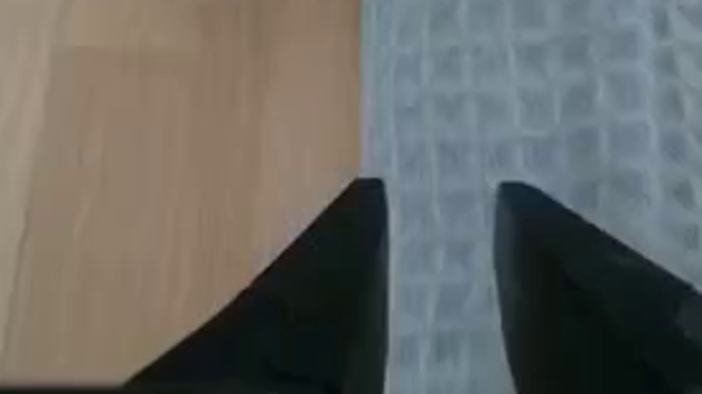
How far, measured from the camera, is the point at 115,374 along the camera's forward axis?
6.39 inches

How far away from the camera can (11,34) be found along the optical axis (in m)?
0.18

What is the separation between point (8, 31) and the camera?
176 mm

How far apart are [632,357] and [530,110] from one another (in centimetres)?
9.2

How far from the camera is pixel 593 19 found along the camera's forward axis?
0.15 metres

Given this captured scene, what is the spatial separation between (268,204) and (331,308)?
9.0 centimetres

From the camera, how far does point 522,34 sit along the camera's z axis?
0.507 ft

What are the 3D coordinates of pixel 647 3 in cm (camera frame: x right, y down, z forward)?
(5.6, -3.6, 15.2)

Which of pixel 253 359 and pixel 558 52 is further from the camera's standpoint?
pixel 558 52

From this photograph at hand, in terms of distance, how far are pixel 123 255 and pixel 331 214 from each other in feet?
0.27

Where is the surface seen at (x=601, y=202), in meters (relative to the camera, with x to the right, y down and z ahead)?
(0.045, 0.001, 0.147)

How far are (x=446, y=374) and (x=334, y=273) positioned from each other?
7.6 cm

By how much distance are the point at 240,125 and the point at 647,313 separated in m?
0.11

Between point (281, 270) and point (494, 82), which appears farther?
point (494, 82)

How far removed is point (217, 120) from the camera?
0.17 metres

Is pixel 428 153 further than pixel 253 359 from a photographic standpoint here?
Yes

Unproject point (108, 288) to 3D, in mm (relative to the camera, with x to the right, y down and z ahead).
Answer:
(-48, 18, 165)

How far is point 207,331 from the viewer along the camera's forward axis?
0.224 ft

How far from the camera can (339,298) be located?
75mm

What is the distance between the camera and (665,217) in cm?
14.6

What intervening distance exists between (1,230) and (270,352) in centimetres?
12.5
